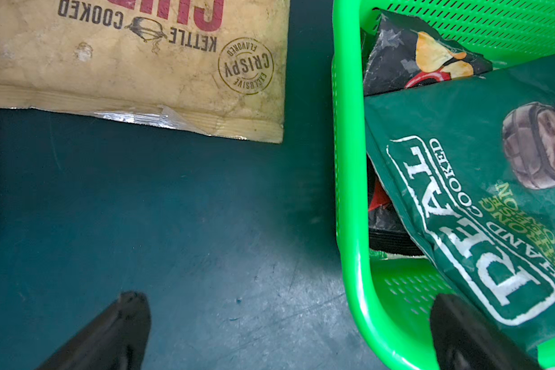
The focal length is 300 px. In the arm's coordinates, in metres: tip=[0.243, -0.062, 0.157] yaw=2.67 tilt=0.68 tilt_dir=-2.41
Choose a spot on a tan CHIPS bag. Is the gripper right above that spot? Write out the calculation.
Tan CHIPS bag: at (134, 20)
Where the gripper would land: (238, 242)
Offset right in the picture: about -0.079 m
Offset up in the picture: about 0.151 m
Picture right, in the arm's axes = (cos(yaw), sin(yaw)) = (cos(2.67), sin(2.67)) = (-0.891, 0.454)
Picture up, in the arm's axes = (-sin(yaw), cos(yaw)) = (-0.454, -0.891)
Move = offset right * picture right + offset up * picture up = -0.079 * (-0.891, 0.454) + 0.151 * (-0.454, -0.891) = (0.002, -0.170) m
Goal = tip + move = (0.243, -0.062) + (0.002, -0.170) = (0.245, -0.232) m
Distance to move = sqrt(0.002^2 + (-0.170)^2) = 0.170 m
Lined up (within 0.02 m)? 0.170 >= 0.02, so no
